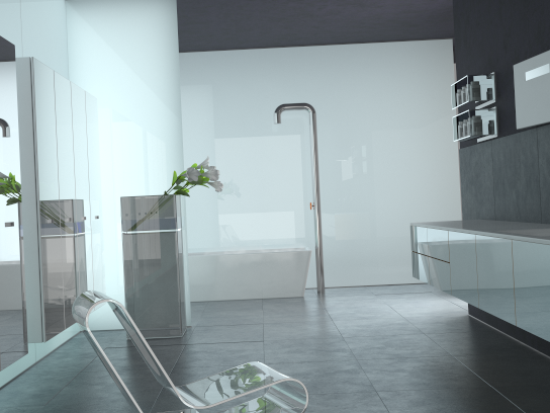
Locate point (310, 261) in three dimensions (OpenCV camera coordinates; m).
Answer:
(0.55, 0.85, 13.98)

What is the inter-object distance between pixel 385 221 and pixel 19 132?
806 cm

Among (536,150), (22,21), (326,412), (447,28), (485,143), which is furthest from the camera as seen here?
(447,28)

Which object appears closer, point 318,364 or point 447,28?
point 318,364

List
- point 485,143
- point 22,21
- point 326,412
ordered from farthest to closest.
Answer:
point 485,143, point 22,21, point 326,412

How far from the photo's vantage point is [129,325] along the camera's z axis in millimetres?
5038

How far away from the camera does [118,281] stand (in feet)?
33.1

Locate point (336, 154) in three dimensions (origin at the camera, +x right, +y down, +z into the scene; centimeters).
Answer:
(95, -81, 1398)

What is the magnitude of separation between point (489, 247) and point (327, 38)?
7.96 metres

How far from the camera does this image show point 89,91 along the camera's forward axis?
397 inches

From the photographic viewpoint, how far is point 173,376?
7222 mm

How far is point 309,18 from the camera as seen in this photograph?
11959 mm

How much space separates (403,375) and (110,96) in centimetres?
498

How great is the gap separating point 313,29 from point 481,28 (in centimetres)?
416

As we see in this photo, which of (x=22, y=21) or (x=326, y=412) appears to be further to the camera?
(x=22, y=21)

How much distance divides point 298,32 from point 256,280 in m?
3.61

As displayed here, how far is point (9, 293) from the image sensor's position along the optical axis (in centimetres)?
595

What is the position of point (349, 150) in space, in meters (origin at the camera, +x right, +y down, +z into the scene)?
(1.15, -0.87, 13.98)

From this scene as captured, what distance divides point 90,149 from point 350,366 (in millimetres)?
3601

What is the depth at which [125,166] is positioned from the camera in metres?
10.1

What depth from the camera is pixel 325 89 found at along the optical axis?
14.0 m

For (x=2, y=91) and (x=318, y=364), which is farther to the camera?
(x=318, y=364)

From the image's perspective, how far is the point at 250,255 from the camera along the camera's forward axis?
41.9 feet
